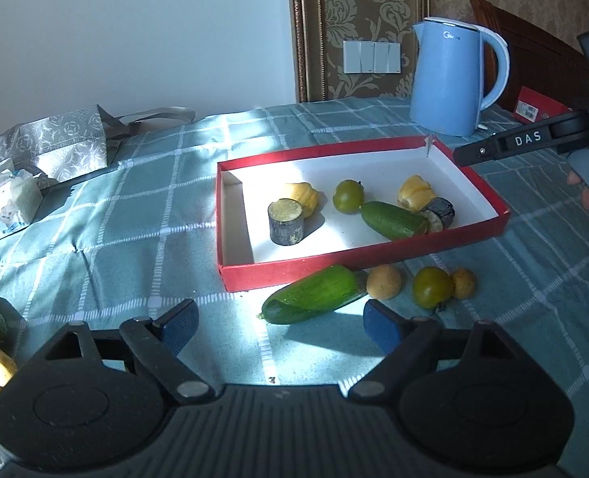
What is the distance between the green tomato near (348, 197) and the yellowish round fruit near (384, 283), measured point to point, in mm? Around 111 millimeters.
Is it more than 800 millimeters from the camera to the counter near (130, 216)? Reply YES or NO. NO.
Checking: how far is the blue kettle near (448, 79) from the surface at (482, 256), in mm? Around 377 millimeters.
What's the spatial distance between the upright dark chunk near (286, 222) and the red box near (371, 251), in mm? Around 81 millimeters.
Compute the depth of the red box near (371, 251) in camera coordinates. In mm, please. Around 251 millimeters.
What is the depth value of the upright dark chunk near (286, 222), in mm? Around 272 millimeters.
Please estimate how far the small cucumber near (394, 220) lies from the counter near (130, 216). In mm, please. Around 313 millimeters.
